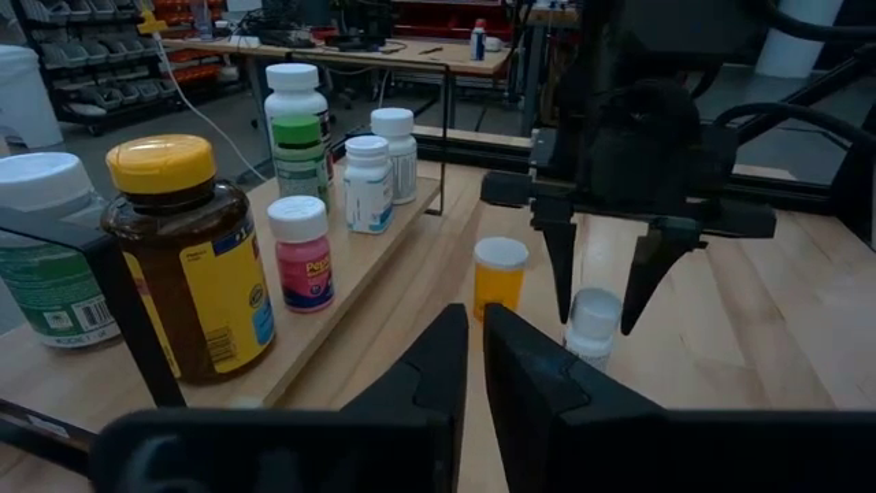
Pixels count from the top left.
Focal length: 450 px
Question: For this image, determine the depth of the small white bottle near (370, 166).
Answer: 39.7 centimeters

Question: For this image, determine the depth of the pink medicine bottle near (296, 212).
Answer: 29.2 centimeters

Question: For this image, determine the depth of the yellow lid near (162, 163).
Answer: 20.8 centimeters

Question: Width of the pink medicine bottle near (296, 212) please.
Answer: 3.5 centimeters

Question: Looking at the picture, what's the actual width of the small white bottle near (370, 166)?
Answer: 4.4 centimeters

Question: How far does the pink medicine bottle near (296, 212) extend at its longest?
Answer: 8.4 centimeters

